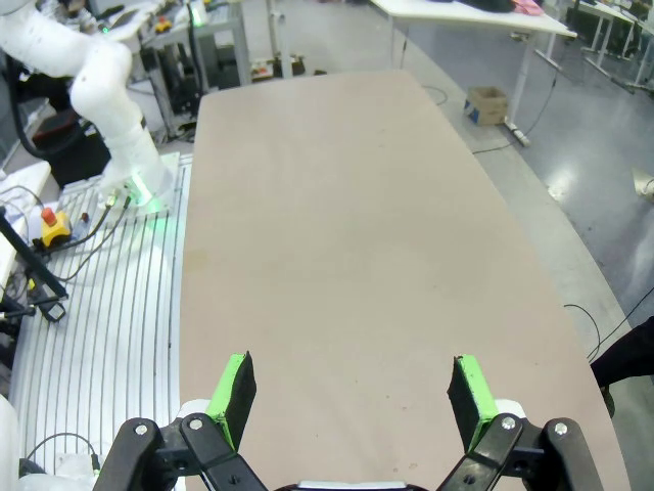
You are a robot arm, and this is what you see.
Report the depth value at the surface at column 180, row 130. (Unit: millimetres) ~2349 millimetres
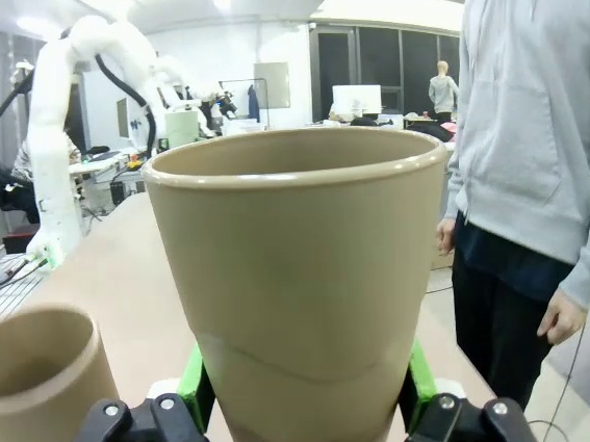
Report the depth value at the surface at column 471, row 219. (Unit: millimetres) ~679 millimetres
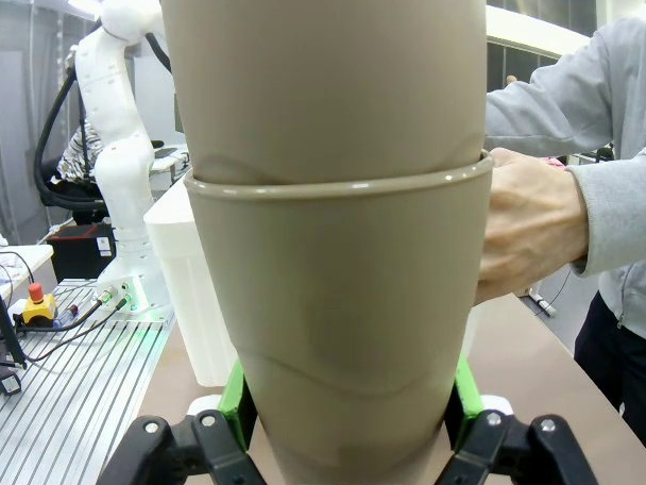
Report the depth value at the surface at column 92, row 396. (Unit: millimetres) ~573 millimetres
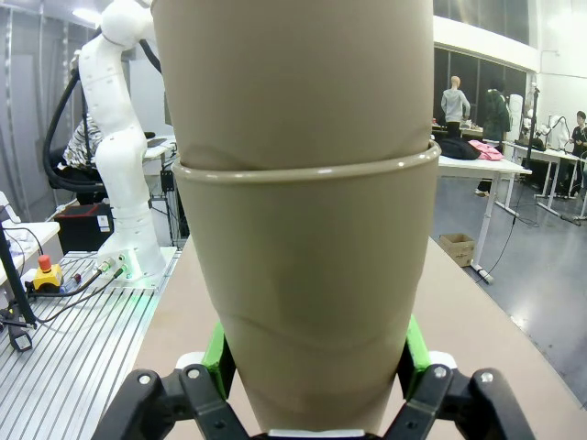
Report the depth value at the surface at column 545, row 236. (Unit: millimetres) ~2942 millimetres
